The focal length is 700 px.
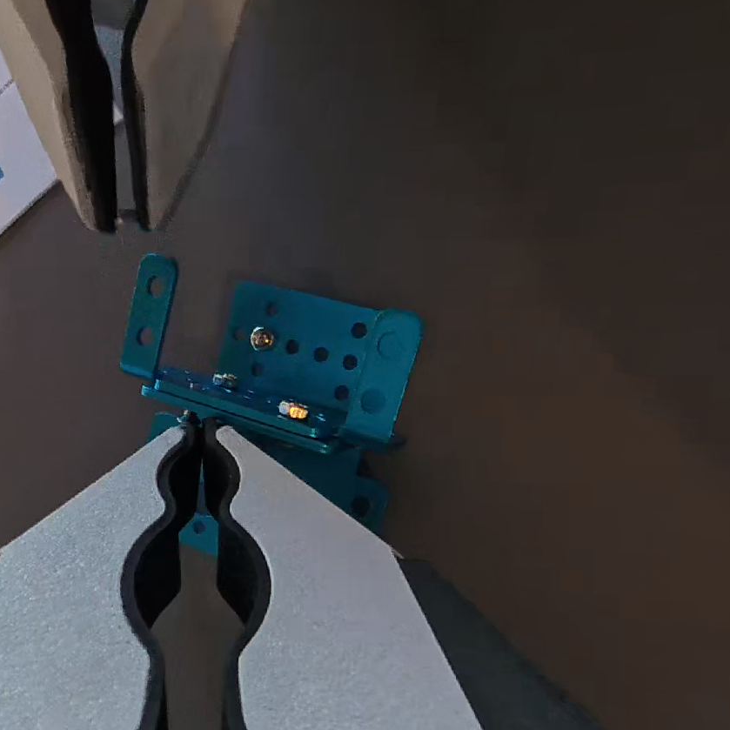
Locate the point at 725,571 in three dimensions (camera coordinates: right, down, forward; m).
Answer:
(0.061, 0.038, 0.138)

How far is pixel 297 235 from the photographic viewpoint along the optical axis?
183 millimetres

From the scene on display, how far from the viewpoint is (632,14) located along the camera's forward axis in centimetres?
18.1

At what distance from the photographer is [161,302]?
0.473 feet

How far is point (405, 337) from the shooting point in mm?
140

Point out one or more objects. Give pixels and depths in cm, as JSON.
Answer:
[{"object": "dark desk", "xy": [638, 291], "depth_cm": 15.9}, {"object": "blue bracket assembly", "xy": [312, 354], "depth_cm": 15.2}]

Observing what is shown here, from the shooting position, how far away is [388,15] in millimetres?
197

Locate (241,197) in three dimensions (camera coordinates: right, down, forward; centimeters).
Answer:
(-3.5, -4.3, 19.1)

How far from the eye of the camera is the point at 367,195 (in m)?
0.182

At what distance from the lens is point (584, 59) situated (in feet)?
0.590

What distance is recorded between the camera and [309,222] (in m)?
0.183
